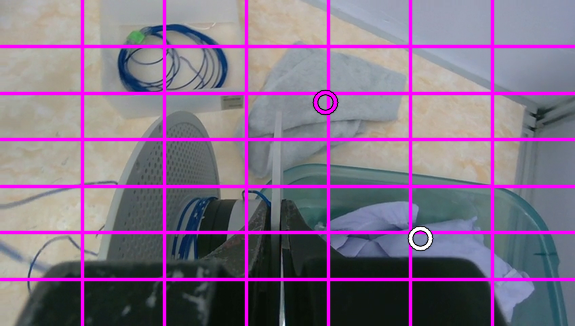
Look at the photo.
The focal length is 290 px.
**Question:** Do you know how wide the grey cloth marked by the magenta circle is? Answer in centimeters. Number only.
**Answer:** 15.9

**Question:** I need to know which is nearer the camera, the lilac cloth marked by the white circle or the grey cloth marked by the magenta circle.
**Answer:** lilac cloth

